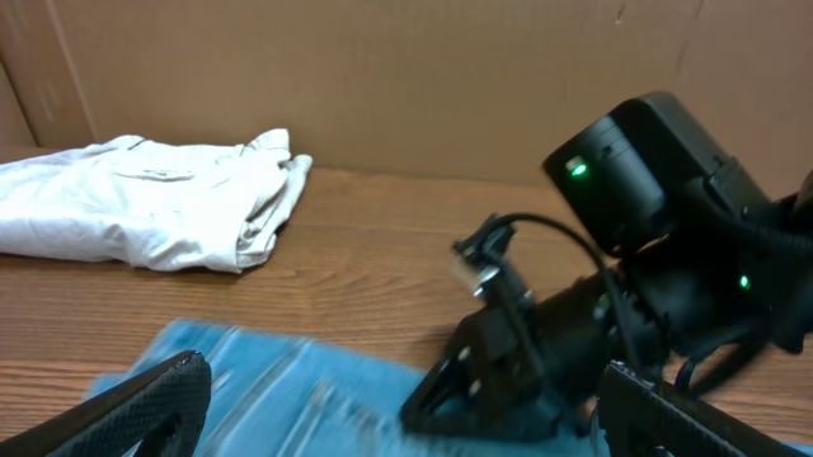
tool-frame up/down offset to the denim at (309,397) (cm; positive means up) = -14.9
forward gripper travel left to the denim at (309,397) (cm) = 12.6
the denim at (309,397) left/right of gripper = left
